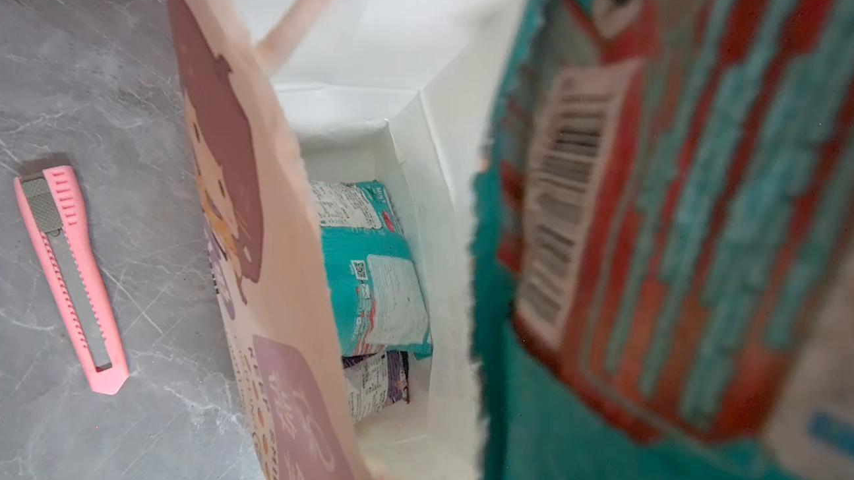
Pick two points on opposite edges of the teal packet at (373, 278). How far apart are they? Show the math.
Actual span ≈ 11.8 cm
Endpoints: (357, 182), (386, 348)
Span in the image = √((386 - 357)² + (348 - 182)²) = 169 px
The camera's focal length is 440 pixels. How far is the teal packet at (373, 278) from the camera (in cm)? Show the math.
Depth = focal length · actual span / span in the image = 440 · 11.8 / 169 = 30.7 cm
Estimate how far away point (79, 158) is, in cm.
30.1
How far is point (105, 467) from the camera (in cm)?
30.5
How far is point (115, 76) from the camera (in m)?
0.307
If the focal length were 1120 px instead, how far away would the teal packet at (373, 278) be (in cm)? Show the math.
Depth = focal length · actual span / span in the image = 1120 · 11.8 / 169 = 78.2 cm
